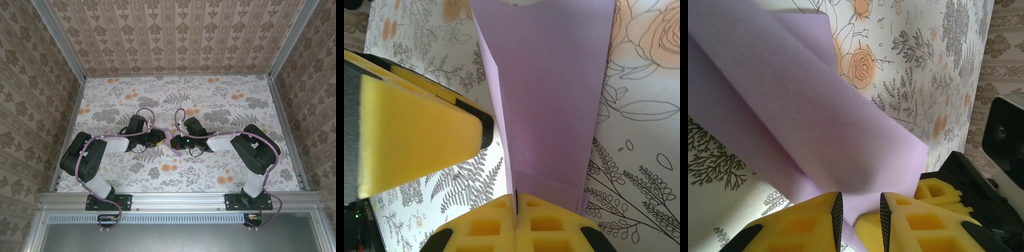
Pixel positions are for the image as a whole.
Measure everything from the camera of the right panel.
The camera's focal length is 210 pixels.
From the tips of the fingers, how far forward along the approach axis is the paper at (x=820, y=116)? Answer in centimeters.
Estimated 1.1 centimeters.
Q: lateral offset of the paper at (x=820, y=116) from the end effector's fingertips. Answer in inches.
My estimate is 0.7 inches to the left.
